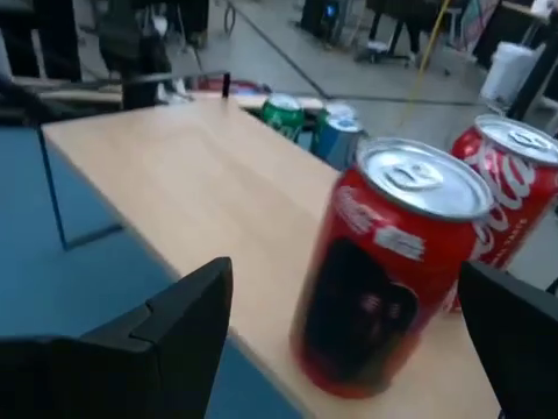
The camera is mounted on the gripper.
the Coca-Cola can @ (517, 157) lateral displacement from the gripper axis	9 cm right
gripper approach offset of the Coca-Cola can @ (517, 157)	10 cm
